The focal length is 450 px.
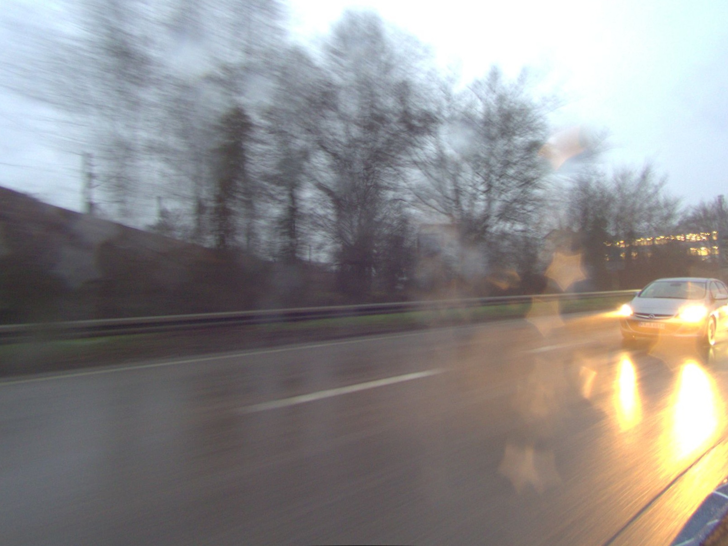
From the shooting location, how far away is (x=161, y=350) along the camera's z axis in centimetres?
866

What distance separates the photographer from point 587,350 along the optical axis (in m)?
8.96

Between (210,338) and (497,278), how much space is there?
18.5m

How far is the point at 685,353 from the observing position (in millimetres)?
9584

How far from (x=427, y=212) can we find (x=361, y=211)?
24.2 ft

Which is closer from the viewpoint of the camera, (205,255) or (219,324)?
(219,324)

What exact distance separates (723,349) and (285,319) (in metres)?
9.33

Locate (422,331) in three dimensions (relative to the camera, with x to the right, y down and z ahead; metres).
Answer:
(1.58, 1.51, 12.14)

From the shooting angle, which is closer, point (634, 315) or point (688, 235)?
point (634, 315)

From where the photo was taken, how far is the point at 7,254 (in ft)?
35.1

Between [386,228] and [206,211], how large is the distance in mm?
10057

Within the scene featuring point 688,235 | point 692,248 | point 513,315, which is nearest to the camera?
point 513,315

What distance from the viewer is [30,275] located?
1009cm

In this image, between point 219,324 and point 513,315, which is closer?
point 219,324

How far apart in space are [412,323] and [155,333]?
6.88m

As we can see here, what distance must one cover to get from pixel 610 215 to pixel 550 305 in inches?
683

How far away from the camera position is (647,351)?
9954 millimetres

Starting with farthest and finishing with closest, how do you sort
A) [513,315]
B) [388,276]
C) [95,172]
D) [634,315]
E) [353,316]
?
1. [388,276]
2. [513,315]
3. [353,316]
4. [95,172]
5. [634,315]

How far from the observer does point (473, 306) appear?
16766 millimetres

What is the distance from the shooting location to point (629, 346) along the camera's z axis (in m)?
10.0

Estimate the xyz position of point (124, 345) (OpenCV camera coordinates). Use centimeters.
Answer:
(-465, 134, 878)

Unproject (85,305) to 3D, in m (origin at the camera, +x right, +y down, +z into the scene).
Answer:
(-6.69, 0.76, 10.86)

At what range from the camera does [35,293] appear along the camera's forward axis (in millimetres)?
10079
